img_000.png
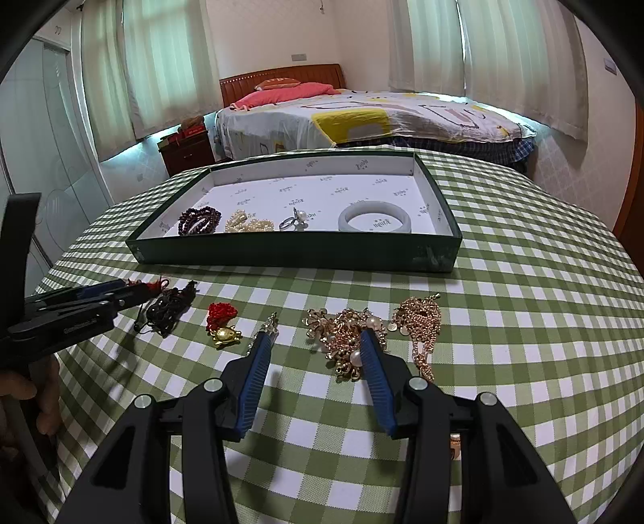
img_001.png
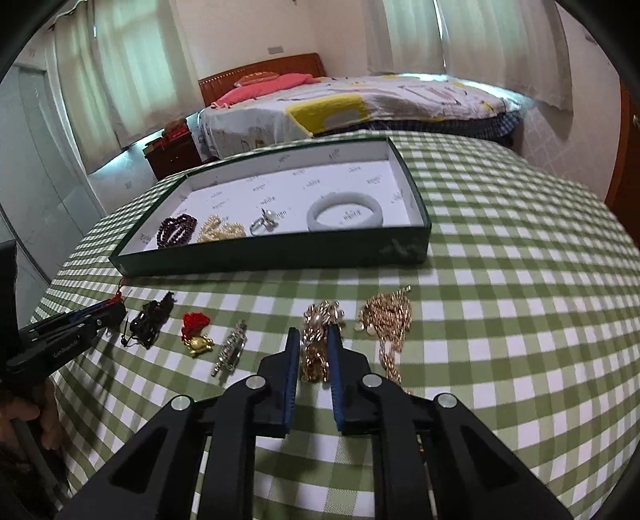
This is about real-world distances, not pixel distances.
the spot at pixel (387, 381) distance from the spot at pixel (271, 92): 219 cm.
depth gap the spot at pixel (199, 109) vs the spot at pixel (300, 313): 157 cm.
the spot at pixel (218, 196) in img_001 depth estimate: 32 cm.
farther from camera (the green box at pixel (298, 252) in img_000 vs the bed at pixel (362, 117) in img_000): The bed.
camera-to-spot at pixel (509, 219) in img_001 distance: 18 cm.
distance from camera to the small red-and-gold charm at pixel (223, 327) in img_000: 16 cm.
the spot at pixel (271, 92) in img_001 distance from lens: 159 cm.
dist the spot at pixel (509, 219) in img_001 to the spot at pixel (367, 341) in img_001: 19 cm.
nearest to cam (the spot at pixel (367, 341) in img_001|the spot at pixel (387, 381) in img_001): The spot at pixel (387, 381) in img_001.
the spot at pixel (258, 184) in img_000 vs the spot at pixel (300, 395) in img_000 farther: The spot at pixel (258, 184) in img_000.
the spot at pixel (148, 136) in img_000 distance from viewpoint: 168 cm.
